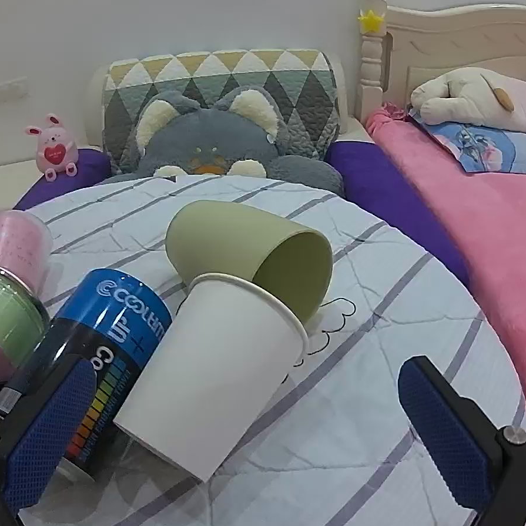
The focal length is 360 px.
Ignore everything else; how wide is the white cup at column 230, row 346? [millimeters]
About 59 millimeters.
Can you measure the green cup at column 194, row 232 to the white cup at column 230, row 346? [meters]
Somewhere around 0.095 meters.
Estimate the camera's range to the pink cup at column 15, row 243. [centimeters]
I'd say 24.7 centimeters.
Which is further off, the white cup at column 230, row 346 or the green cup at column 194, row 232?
It's the green cup.
